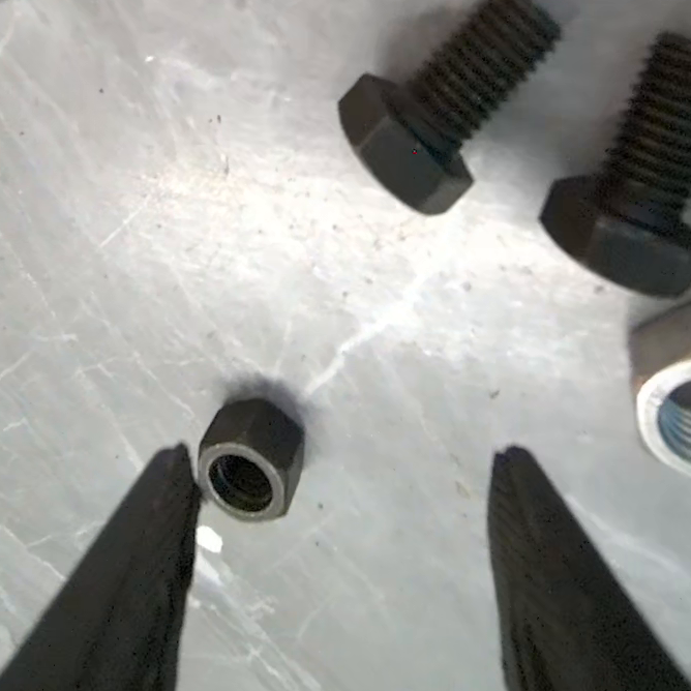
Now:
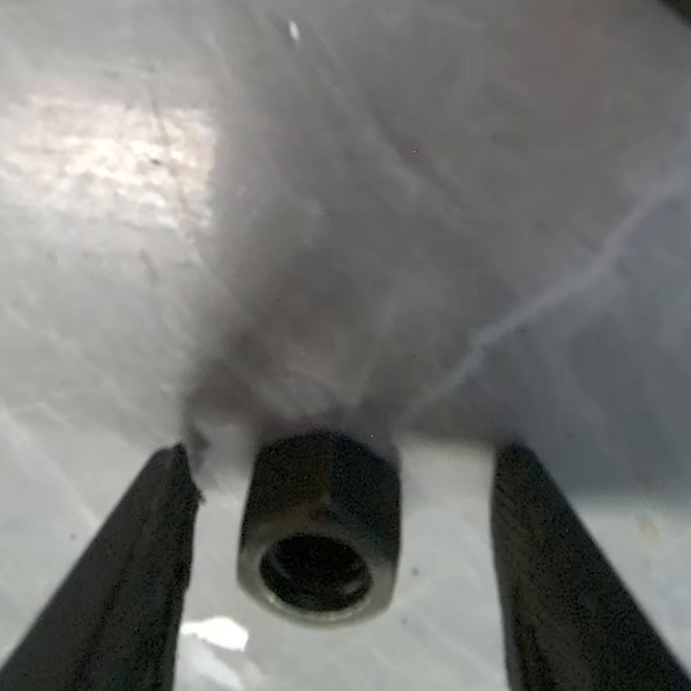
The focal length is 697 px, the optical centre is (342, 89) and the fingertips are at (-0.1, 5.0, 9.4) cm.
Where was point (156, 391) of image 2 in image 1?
[162, 364]
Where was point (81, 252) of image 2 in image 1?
[121, 275]
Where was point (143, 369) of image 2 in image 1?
[155, 349]
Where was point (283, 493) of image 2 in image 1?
[223, 428]
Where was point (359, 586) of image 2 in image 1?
[267, 496]
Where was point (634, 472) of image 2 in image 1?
[446, 449]
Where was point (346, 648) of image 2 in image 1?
[282, 559]
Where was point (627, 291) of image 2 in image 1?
[422, 326]
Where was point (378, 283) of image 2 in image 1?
[281, 308]
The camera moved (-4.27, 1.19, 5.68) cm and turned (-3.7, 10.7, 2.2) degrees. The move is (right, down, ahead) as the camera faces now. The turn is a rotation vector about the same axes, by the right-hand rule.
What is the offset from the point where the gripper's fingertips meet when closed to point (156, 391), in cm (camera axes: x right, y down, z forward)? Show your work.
Same point in image 1: (162, 364)
Lens distortion: small
Corrected for the turn = (162, 364) rotated by (3.7, -10.7, -2.2) degrees = (31, 339)
Shift in x = 31 - 156 = -125 px
Pixels from centre = 31 - 342 = -311 px
Depth = (focal length * move right - pixels from centre * move ahead) / shift = (697 * (-4.27) - (-311) * 5.68) / (-125) = (-2976.19 - (-1766.48)) / (-125) = -1209.71 / (-125) = 9.7 cm
Right of the camera ≈ -2.6 cm
Down from the camera ≈ 3.9 cm
Offset = (right, down, depth) - fingertips = (-2.6, 3.9, 9.7) - (-0.1, 5.0, 9.4) = (-2.5, -1.1, 0.3) cm
Between the fingers? maybe
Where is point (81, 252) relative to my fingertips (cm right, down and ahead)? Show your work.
Same point in image 1: (121, 275)
Lens distortion: small
Corrected for the turn = (121, 275) rotated by (3.7, -10.7, -2.2) degrees = (-21, 252)
Shift in x = -21 - 81 = -102 px
Pixels from centre = -21 - 342 = -363 px
Depth = (focal length * move right - pixels from centre * move ahead) / shift = (697 * (-4.27) - (-363) * 5.68) / (-102) = (-2976.19 - (-2061.84)) / (-102) = -914.35 / (-102) = 9.0 cm
Right of the camera = (x - centre x) * depth / focal length = (81 - 342) * 9.0 / 697 = -3.4 cm
Down from the camera = (y - centre y) * depth / focal length = (252 - 89) * 9.0 / 697 = 2.1 cm
Offset = (right, down, depth) - fingertips = (-3.4, 2.1, 9.0) - (-0.1, 5.0, 9.4) = (-3.3, -2.9, -0.4) cm
Between the fingers? no
